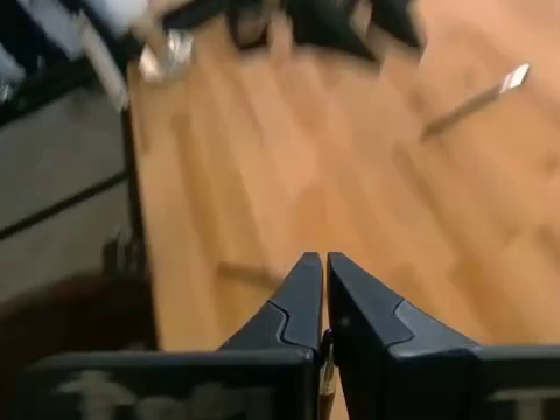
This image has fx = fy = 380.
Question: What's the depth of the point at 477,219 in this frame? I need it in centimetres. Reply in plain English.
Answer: Around 36.8 centimetres.

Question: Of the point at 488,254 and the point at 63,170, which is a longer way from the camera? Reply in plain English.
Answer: The point at 63,170.

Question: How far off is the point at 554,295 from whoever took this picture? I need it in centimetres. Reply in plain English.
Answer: Roughly 31.8 centimetres from the viewpoint.

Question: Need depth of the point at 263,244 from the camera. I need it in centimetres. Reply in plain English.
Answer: 43.3 centimetres, roughly.

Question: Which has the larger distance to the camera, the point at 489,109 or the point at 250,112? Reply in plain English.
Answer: I think the point at 250,112.

